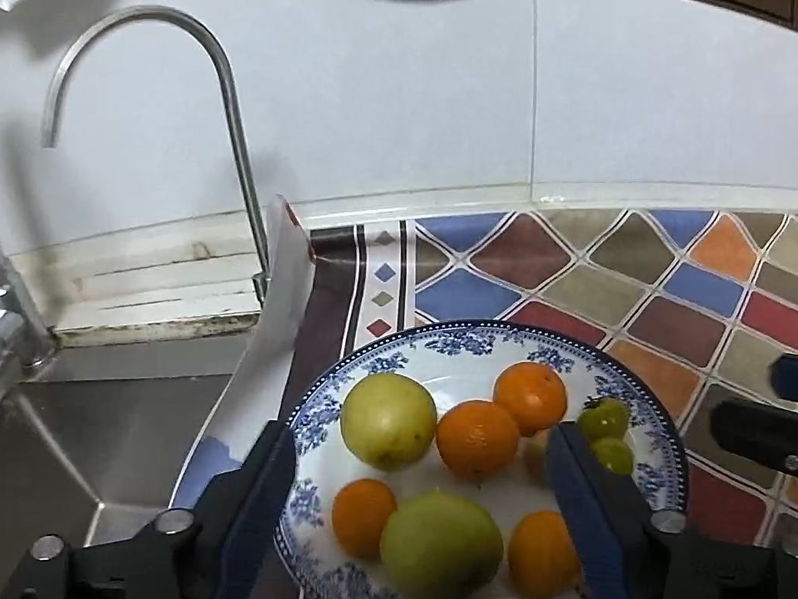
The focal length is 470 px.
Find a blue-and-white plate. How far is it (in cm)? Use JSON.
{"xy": [657, 437], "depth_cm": 22.8}
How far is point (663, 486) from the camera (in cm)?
20.3
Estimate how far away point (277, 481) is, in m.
0.099
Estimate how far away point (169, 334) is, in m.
0.372
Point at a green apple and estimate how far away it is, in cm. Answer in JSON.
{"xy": [443, 547], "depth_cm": 15.8}
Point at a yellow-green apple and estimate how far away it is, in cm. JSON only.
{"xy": [390, 420], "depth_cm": 21.6}
